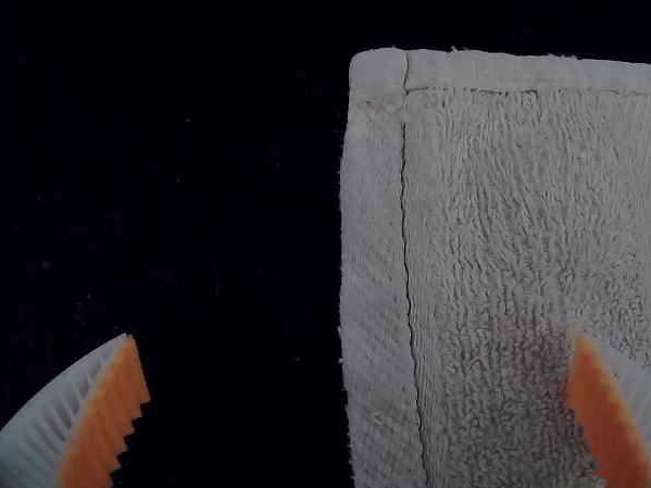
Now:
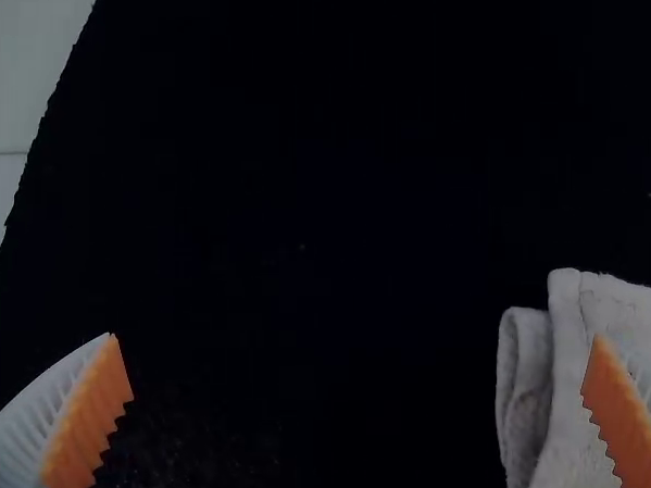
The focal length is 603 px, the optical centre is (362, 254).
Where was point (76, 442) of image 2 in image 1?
on the gripper
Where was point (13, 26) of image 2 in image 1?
out of view
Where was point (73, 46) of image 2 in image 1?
out of view
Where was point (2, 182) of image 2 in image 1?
out of view
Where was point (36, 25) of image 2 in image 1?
out of view
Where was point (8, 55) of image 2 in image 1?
out of view
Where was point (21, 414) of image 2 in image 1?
on the gripper
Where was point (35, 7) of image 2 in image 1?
out of view
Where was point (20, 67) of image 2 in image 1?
out of view
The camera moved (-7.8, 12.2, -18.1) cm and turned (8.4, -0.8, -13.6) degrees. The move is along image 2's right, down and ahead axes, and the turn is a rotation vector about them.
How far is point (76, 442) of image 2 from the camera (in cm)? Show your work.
Same point in image 1: it moves with the camera, so can't triangulate
Estimated depth ≈ 9.2 cm
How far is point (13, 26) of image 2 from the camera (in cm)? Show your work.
Same point in image 1: out of view, so can't triangulate
Estimated depth ≈ 31.9 cm
